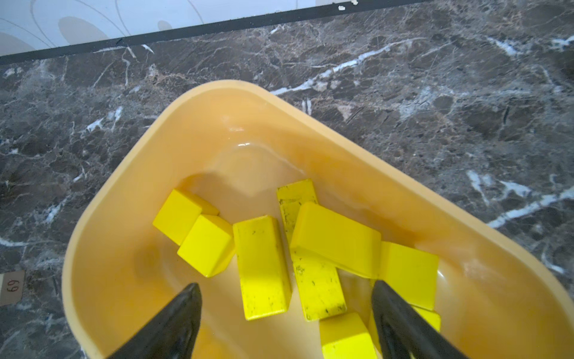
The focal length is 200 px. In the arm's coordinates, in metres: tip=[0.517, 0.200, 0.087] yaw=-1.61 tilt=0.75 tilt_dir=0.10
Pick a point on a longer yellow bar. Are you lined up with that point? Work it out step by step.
Longer yellow bar: pixel (321, 297)
Where the gripper would land if lowered vertically: (296, 275)
Offset right in the picture ≈ 0.018 m
Offset up in the picture ≈ -0.013 m
Picture right, in the arm's axes = (cos(yaw), sin(yaw)) = (cos(-1.61), sin(-1.61)) = (-0.039, -0.999)
Picture up, in the arm's axes = (-sin(yaw), cos(yaw)) = (0.999, -0.039)
Move = offset right × picture right + offset up × picture up = 0.018 × (-0.039, -0.999) + (-0.013) × (0.999, -0.039) = (-0.014, -0.017) m
Target = tip + move = (0.517, 0.200) + (-0.014, -0.017) = (0.503, 0.183) m
Distance to move = √((-0.014)² + (-0.017)²) = 0.022 m
Lined up (within 0.02 m)? 0.022 ≥ 0.02, so no
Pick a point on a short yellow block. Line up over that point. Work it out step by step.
Short yellow block: pixel (329, 237)
Where the gripper would land if lowered vertically: (296, 275)
Offset right in the picture ≈ 0.024 m
Offset up in the picture ≈ 0.024 m
Picture right, in the arm's axes = (cos(yaw), sin(yaw)) = (cos(-1.61), sin(-1.61)) = (-0.039, -0.999)
Picture up, in the arm's axes = (-sin(yaw), cos(yaw)) = (0.999, -0.039)
Move = offset right × picture right + offset up × picture up = 0.024 × (-0.039, -0.999) + 0.024 × (0.999, -0.039) = (0.023, -0.025) m
Target = tip + move = (0.517, 0.200) + (0.023, -0.025) = (0.540, 0.175) m
Distance to move = √(0.023² + (-0.025)²) = 0.034 m
Lined up before the move (within 0.02 m)? 0.034 ≥ 0.02, so no
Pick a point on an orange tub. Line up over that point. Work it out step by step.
Orange tub: pixel (230, 144)
Where the gripper would land if lowered vertically: (296, 275)
Offset right in the picture ≈ -0.056 m
Offset up in the picture ≈ 0.096 m
Picture right, in the arm's axes = (cos(yaw), sin(yaw)) = (cos(-1.61), sin(-1.61)) = (-0.039, -0.999)
Picture up, in the arm's axes = (-sin(yaw), cos(yaw)) = (0.999, -0.039)
Move = offset right × picture right + offset up × picture up = -0.056 × (-0.039, -0.999) + 0.096 × (0.999, -0.039) = (0.098, 0.052) m
Target = tip + move = (0.517, 0.200) + (0.098, 0.052) = (0.615, 0.252) m
Distance to move = √(0.098² + 0.052²) = 0.111 m
Lined up before the move (within 0.02 m)? 0.111 ≥ 0.02, so no
